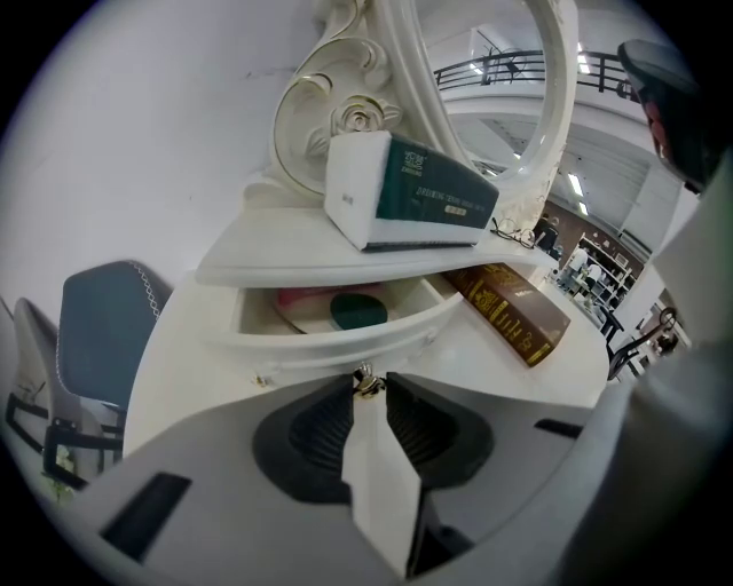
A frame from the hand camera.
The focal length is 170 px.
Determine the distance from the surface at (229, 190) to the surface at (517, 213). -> about 57.5 cm
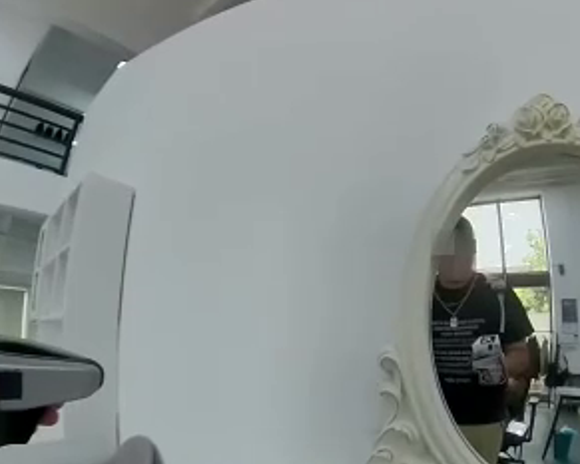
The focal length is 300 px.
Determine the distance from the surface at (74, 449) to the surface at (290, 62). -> about 163.3 cm
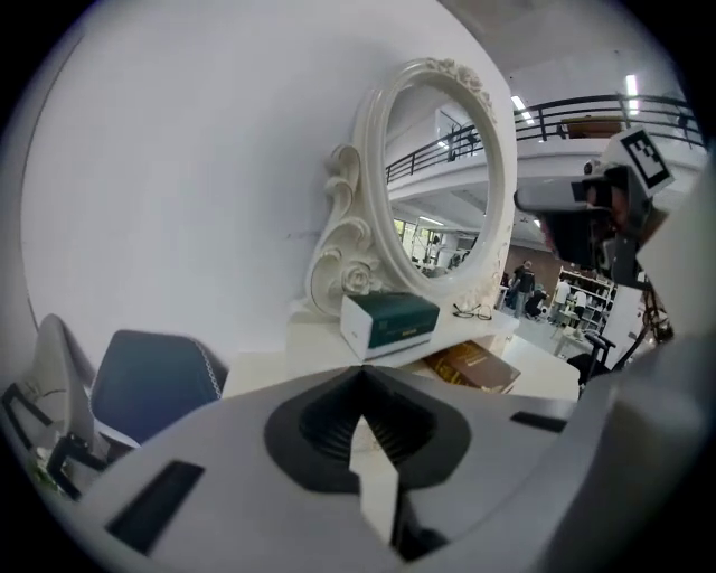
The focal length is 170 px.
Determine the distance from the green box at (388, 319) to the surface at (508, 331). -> about 50.8 cm
